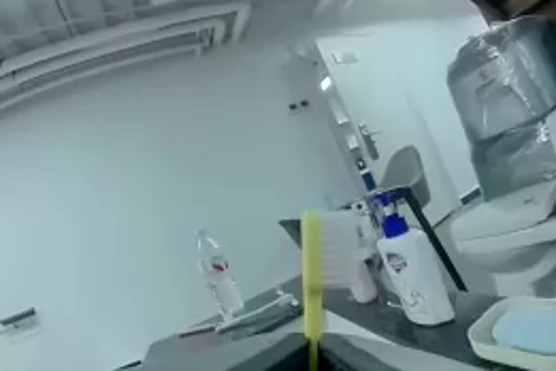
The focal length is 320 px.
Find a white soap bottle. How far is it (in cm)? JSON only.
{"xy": [412, 269], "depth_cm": 35.5}
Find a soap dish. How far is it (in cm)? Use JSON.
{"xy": [484, 333], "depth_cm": 26.3}
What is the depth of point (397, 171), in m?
1.54
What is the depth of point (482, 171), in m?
1.41
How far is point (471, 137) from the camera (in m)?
1.41
